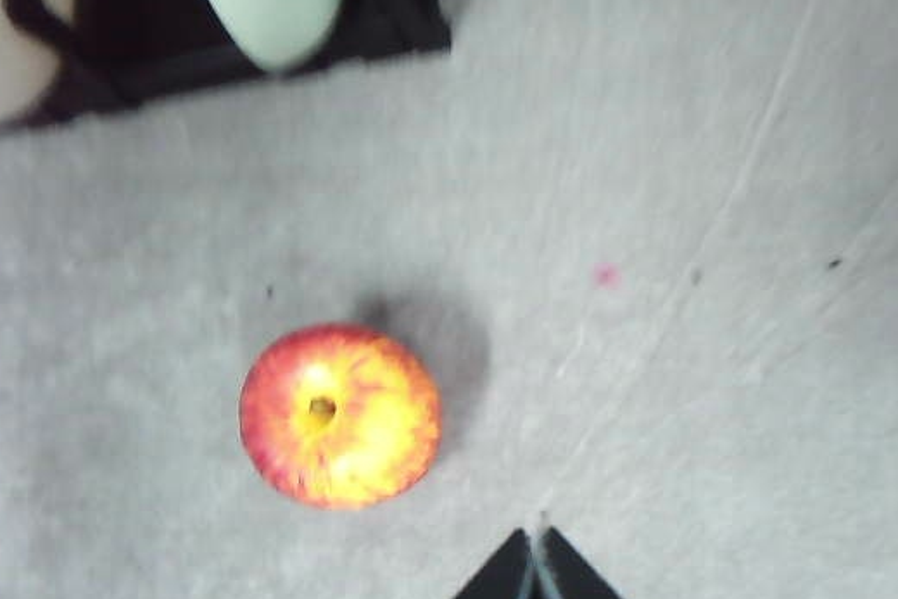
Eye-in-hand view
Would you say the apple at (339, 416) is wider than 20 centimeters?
no
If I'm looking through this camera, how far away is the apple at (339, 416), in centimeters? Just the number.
29.2
